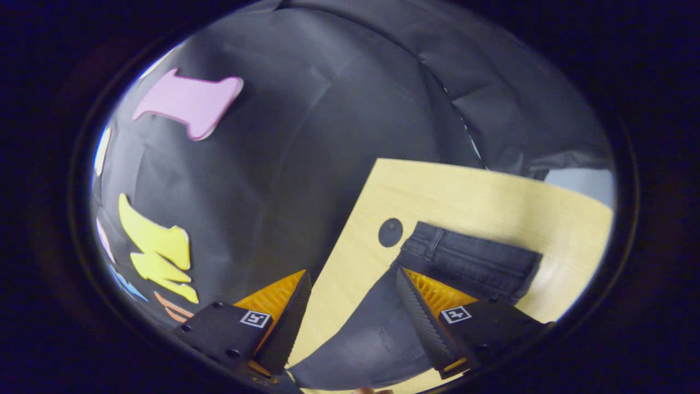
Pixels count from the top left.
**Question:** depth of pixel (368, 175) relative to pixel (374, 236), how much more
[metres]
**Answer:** 0.114

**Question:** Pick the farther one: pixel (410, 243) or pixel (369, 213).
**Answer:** pixel (369, 213)

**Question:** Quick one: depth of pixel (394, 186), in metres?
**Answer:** 0.339

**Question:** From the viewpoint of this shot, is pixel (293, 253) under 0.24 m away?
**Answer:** No

